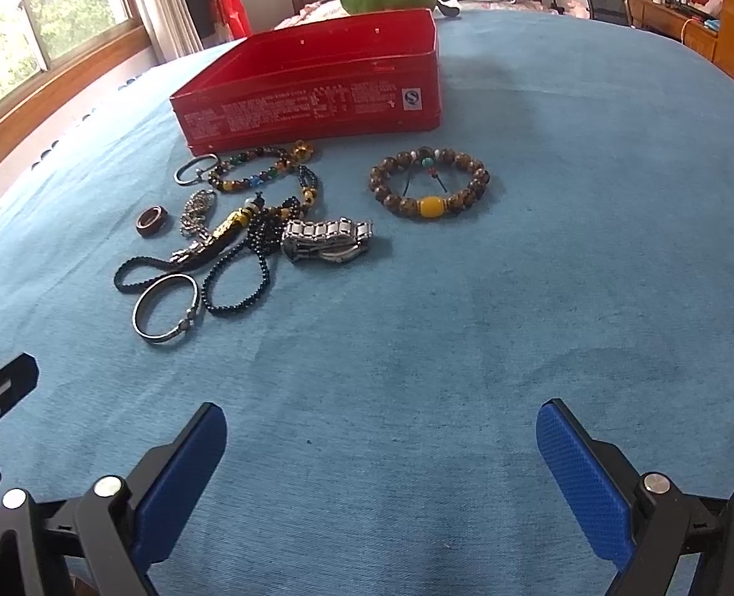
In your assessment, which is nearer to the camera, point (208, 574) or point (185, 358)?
point (208, 574)

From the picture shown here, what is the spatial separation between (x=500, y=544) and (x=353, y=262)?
16.2cm

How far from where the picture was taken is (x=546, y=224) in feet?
0.701

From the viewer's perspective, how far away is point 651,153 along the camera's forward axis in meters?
0.249

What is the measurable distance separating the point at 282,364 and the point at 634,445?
0.552 feet

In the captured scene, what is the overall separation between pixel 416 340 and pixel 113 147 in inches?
20.08

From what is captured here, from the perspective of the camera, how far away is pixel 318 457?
0.152 m

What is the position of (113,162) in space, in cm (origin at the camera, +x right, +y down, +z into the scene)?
(-32.2, -16.9, 39.0)

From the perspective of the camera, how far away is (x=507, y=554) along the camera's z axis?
115 mm

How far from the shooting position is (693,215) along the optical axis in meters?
0.200

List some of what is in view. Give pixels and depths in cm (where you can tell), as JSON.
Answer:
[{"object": "brown ring", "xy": [153, 220]}, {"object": "open red tin box", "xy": [311, 108], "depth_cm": 29.0}, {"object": "metal watch", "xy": [326, 239], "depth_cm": 21.6}, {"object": "black bead string", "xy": [241, 278]}, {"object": "silver bangle", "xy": [165, 309]}, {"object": "yellow bead", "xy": [431, 207], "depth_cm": 22.6}]

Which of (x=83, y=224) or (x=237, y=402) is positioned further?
(x=83, y=224)

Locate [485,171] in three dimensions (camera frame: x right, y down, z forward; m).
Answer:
(0.078, -0.083, 0.237)

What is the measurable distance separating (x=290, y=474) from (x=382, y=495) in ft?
0.130

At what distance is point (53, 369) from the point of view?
20.3cm

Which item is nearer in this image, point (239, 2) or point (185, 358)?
point (185, 358)

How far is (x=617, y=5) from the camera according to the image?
1.342 meters

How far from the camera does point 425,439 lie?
150 mm
